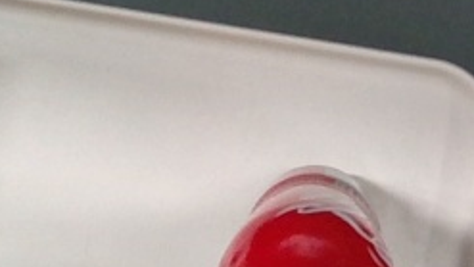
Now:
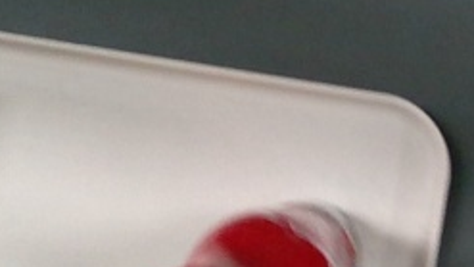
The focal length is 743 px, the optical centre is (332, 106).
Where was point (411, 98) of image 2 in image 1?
[461, 64]
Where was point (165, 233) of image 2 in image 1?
[188, 211]
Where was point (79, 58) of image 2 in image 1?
[93, 19]
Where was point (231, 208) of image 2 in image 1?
[262, 185]
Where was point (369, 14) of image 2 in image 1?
out of view
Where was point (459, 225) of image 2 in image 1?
out of view
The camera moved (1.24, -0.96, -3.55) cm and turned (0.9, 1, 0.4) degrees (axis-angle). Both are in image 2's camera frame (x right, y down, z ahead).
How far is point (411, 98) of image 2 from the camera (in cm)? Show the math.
In image 1: (461, 64)
Lens distortion: small
With the camera's turn undone = (461, 64) rotated by (-0.9, -1, -0.4) degrees = (447, 75)
Shift in x = 447 - 411 = 36 px
Pixels from centre = 447 - 332 = 115 px
Depth = (focal length × move right - pixels from centre × move ahead) / shift = (743 × 1.24 - 115 × (-3.55)) / 36 = (921.32 - (-408.25)) / 36 = 1329.57 / 36 = 36.9 cm
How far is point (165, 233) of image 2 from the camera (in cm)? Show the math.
In image 1: (188, 211)
Lens distortion: small
With the camera's turn undone = (188, 211) rotated by (-0.9, -1, -0.4) degrees = (175, 224)
Shift in x = 175 - 165 = 10 px
Pixels from centre = 175 - 332 = -157 px
Depth = (focal length × move right - pixels from centre × move ahead) / shift = (743 × 1.24 - (-157) × (-3.55)) / 10 = (921.32 - 557.35) / 10 = 363.97 / 10 = 36.4 cm
